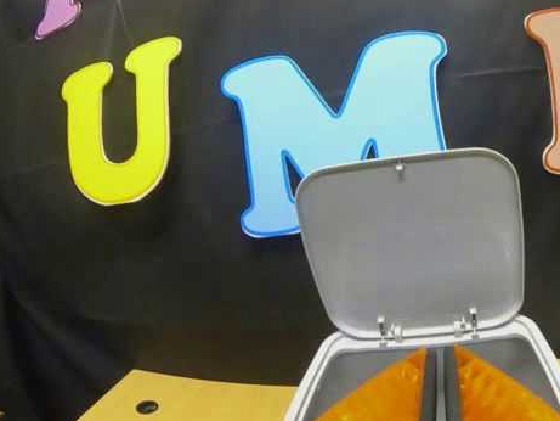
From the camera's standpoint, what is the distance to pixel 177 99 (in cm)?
61.1

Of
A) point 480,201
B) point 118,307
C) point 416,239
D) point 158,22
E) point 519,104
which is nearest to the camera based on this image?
point 480,201

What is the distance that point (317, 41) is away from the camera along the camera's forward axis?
522mm

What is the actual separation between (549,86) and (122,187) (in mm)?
717

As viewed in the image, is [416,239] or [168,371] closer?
[416,239]

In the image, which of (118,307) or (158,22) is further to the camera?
(118,307)

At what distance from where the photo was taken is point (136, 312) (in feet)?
2.39

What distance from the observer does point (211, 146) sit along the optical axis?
0.60 metres

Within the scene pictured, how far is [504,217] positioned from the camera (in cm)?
25.8

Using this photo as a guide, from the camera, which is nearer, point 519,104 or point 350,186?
point 350,186

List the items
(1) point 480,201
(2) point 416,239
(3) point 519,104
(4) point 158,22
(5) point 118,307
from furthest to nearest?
(5) point 118,307 → (4) point 158,22 → (3) point 519,104 → (2) point 416,239 → (1) point 480,201

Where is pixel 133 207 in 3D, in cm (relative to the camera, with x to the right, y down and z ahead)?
(-27.4, -0.2, 67.8)

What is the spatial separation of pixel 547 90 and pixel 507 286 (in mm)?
370

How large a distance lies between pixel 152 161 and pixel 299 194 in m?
0.40

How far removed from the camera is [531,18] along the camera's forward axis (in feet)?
1.37

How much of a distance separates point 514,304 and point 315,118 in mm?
378

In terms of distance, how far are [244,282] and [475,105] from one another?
0.47 metres

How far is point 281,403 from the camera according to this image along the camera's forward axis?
621 millimetres

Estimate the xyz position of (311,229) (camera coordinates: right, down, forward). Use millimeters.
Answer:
(25, 17, 316)

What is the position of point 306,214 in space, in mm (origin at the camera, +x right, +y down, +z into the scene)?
(21, 4, 312)

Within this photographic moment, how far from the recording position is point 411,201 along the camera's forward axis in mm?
279

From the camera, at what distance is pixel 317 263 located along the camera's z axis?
32.7 centimetres

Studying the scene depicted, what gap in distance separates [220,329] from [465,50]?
25.69 inches
